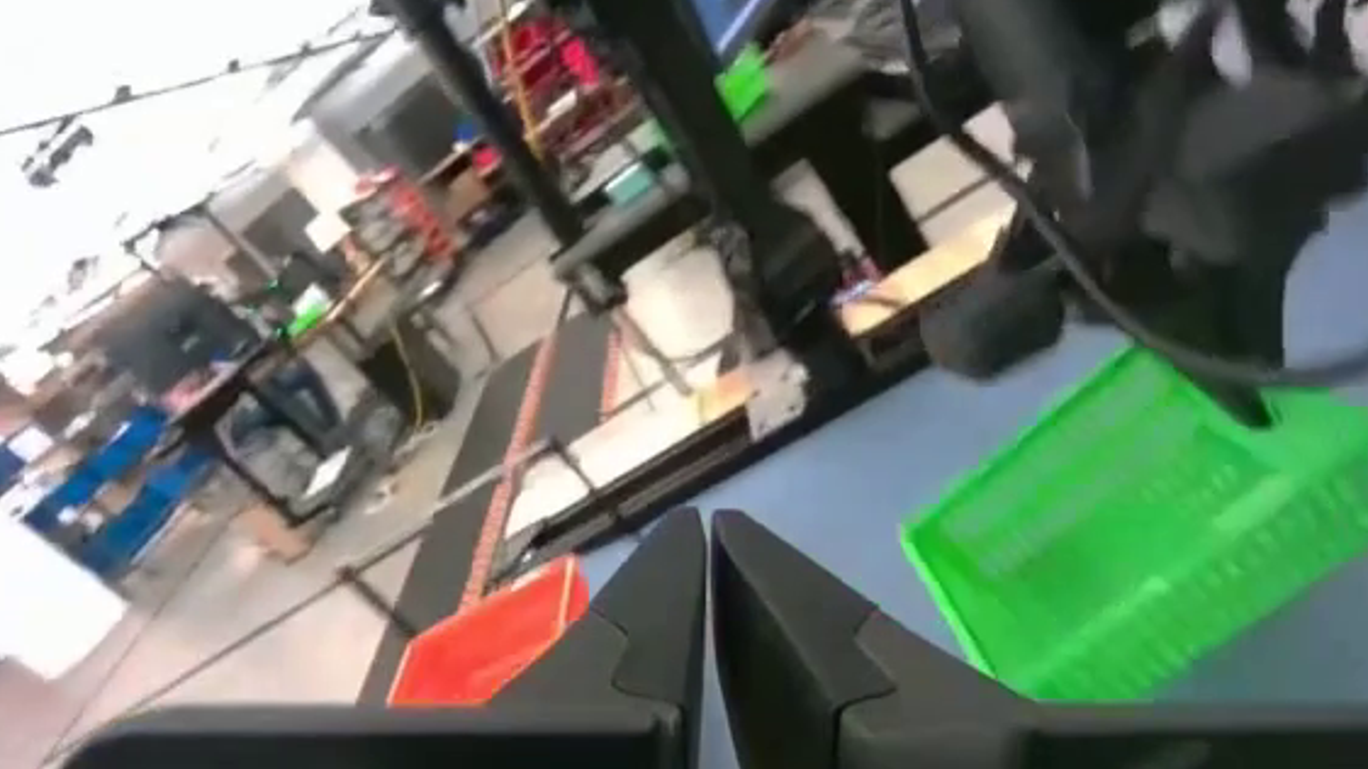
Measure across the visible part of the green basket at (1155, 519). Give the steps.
Actual size ~ 12.2 cm
Edges: (1075, 393), (1235, 634)
Size in pixels = sqrt((1235 - 1075)**2 + (634 - 393)**2) = 289 px
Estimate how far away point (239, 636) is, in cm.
356.4
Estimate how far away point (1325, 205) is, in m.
0.231
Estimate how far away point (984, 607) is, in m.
0.395
